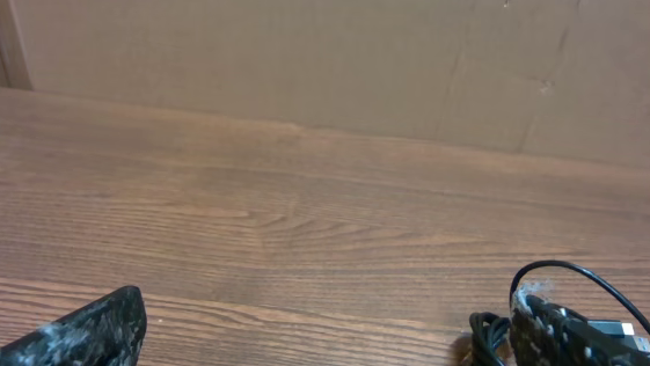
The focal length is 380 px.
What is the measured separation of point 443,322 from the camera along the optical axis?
30.7cm

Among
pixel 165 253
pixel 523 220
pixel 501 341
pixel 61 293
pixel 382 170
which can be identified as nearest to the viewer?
pixel 501 341

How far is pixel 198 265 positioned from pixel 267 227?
80 mm

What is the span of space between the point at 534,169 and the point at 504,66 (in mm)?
166

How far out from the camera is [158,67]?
594 mm

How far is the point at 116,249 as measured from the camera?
1.109ft

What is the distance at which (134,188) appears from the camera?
1.383 feet

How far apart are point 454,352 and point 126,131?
0.501 meters

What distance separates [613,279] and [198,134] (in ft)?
1.761

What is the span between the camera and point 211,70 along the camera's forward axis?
59.1cm

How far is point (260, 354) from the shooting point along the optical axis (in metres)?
0.266

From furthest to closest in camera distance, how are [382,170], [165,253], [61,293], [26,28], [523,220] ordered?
[26,28] > [382,170] > [523,220] > [165,253] > [61,293]

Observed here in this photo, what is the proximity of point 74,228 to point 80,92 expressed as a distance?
370 millimetres

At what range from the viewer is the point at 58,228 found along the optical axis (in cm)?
35.4

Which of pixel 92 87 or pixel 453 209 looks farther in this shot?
pixel 92 87

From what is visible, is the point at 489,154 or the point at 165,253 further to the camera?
the point at 489,154

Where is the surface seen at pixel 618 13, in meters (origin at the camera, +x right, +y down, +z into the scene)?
(0.417, -0.241, 0.515)

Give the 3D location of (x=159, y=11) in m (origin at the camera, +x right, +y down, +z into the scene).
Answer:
(-0.243, -0.253, 0.551)

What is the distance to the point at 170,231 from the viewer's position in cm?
36.7

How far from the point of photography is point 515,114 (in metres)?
0.597

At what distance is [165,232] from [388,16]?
416 millimetres

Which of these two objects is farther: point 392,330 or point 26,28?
point 26,28

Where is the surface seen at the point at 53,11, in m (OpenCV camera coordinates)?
(-0.404, -0.256, 0.560)
